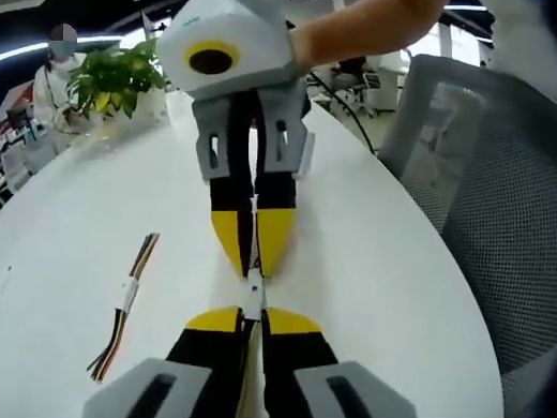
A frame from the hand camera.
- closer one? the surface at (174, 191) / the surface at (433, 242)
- The surface at (433, 242)
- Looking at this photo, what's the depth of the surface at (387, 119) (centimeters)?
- 282 centimeters
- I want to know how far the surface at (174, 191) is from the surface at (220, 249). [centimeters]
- 13 centimeters
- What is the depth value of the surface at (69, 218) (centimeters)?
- 25 centimeters
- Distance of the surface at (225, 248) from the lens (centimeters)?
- 15 centimeters
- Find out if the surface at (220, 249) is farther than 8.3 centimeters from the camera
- Yes
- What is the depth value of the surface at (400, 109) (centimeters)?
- 26 centimeters
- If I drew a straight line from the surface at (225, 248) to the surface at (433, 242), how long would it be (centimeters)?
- 18 centimeters
